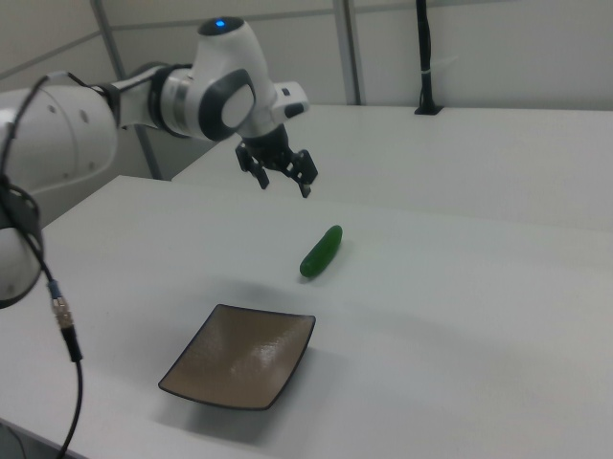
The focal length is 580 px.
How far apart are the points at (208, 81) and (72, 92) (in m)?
0.214
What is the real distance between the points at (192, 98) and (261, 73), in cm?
12.7
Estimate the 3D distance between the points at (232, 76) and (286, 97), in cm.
13.2
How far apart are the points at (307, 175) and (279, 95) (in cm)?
14.9
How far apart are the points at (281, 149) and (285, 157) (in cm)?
2.0
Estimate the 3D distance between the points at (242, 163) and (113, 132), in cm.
41.6
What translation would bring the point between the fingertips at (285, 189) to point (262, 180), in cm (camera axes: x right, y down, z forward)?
-4.4, -1.8, 0.5
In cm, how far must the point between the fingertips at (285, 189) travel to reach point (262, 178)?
4.9
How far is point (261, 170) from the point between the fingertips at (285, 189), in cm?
5.7
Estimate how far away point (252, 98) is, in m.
0.855
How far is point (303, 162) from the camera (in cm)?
98.9
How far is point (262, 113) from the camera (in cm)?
91.2
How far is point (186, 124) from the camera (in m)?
0.828
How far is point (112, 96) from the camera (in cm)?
79.3
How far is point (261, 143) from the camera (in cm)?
96.0
